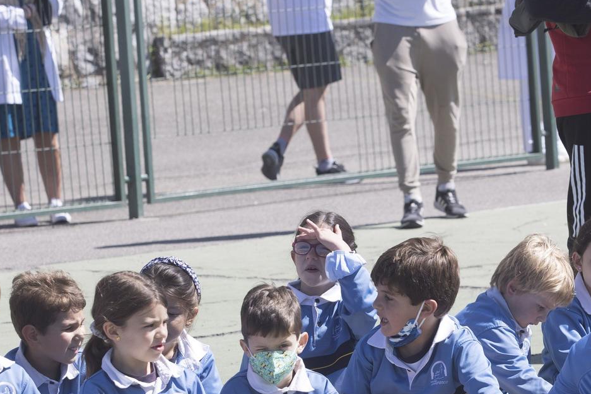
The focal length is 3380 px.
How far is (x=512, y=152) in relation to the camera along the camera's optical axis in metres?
26.3

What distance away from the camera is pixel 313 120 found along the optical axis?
23.7 m

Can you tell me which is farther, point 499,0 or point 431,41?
point 499,0

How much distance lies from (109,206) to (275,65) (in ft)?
6.20

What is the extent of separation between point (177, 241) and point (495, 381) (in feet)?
32.8

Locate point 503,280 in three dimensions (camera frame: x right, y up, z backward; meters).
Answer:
(0.71, -0.28, -11.47)

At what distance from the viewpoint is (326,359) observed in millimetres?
11671

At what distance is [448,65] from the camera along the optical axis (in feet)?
65.8

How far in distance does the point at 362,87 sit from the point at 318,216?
14.1 m

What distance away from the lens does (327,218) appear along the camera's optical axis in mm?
11660

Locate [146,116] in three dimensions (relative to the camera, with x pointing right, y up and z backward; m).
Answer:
(-0.99, 0.53, -22.45)

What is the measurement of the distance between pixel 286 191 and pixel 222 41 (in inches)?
61.5

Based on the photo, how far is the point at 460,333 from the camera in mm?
10552

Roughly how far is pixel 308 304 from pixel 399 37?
835 centimetres

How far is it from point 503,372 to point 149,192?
37.6 feet

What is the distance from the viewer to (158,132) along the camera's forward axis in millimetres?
23199

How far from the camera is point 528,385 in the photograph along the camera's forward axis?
37.4 feet

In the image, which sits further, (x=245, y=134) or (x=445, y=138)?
(x=245, y=134)

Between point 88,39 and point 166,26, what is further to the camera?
point 166,26

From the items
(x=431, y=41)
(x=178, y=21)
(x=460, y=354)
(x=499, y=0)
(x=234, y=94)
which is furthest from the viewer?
(x=499, y=0)

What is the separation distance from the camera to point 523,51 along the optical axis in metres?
25.1

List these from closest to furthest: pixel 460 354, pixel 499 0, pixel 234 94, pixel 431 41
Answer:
pixel 460 354, pixel 431 41, pixel 234 94, pixel 499 0

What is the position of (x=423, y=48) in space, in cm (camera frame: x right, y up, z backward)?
(76, 87, -1995)
